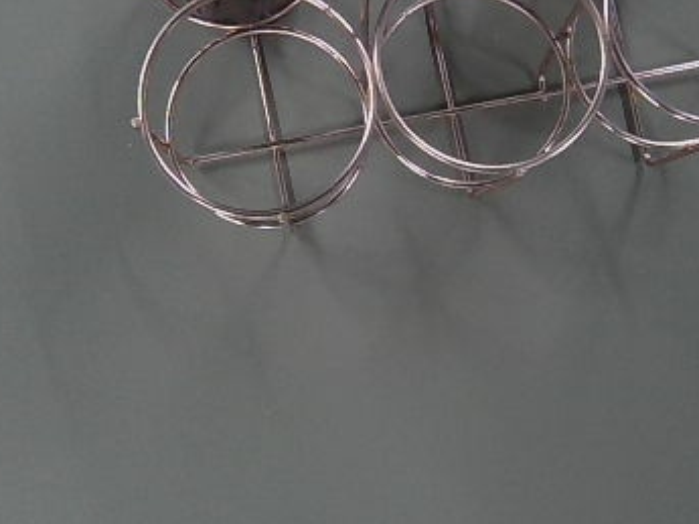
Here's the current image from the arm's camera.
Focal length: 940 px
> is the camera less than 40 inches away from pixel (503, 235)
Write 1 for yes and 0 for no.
1
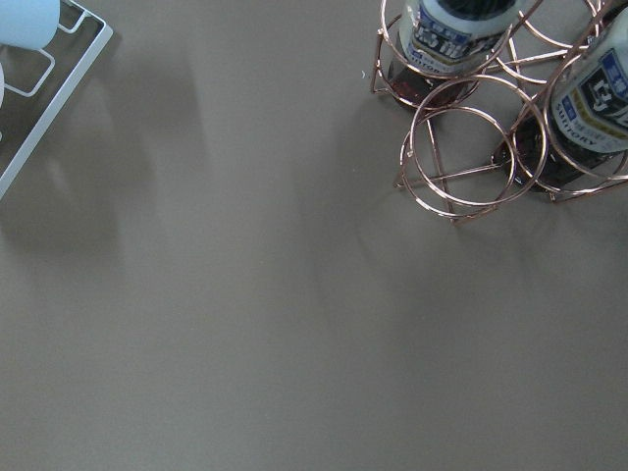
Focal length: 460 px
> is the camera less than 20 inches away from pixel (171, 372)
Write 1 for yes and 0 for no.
1
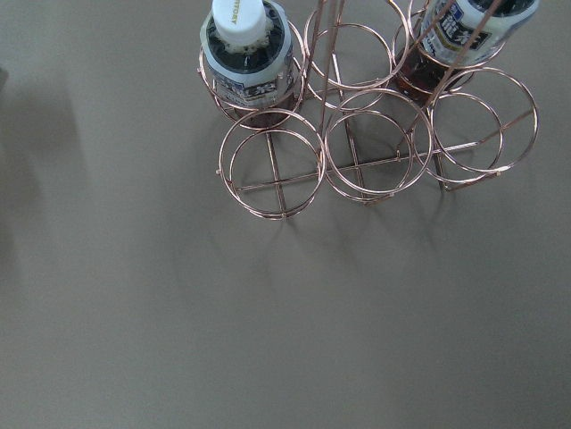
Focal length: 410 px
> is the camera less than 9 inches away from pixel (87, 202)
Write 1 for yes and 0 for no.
0
